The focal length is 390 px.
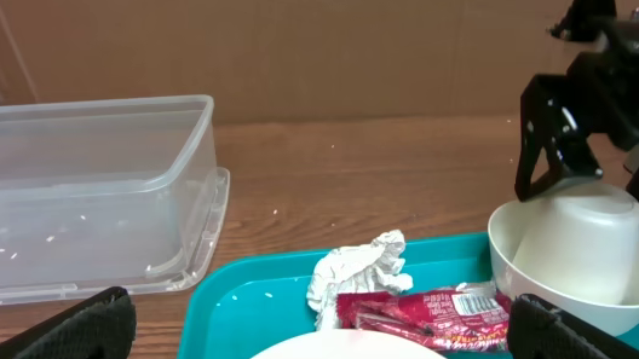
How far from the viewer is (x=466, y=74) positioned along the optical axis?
22.89 inches

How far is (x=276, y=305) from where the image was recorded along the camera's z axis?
0.307m

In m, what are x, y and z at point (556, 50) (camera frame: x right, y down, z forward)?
(0.346, -0.189, 0.563)

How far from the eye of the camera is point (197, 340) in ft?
0.901

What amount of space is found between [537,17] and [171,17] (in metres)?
0.512

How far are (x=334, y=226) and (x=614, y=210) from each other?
0.228 metres

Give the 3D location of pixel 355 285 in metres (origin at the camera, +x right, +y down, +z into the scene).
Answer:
(0.026, 0.077, 0.285)

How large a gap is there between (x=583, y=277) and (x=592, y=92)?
120mm

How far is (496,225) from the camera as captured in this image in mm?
300

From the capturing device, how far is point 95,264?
319 mm

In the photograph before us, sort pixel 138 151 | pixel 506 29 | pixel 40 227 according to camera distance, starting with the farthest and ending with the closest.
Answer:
1. pixel 506 29
2. pixel 138 151
3. pixel 40 227

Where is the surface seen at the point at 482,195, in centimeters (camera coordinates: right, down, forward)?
(17.7, 1.7, 42.7)

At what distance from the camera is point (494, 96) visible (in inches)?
23.57

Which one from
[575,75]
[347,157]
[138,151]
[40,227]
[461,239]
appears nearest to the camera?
[575,75]

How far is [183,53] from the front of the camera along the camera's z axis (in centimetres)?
56.4

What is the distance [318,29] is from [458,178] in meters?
0.280

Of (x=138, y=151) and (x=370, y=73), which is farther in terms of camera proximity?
(x=370, y=73)

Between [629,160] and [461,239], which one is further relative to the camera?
[629,160]

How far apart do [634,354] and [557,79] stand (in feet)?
0.690

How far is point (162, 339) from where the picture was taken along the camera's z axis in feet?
0.945

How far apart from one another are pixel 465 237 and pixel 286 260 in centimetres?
15.6

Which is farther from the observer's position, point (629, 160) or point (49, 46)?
point (49, 46)

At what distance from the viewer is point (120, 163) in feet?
1.495
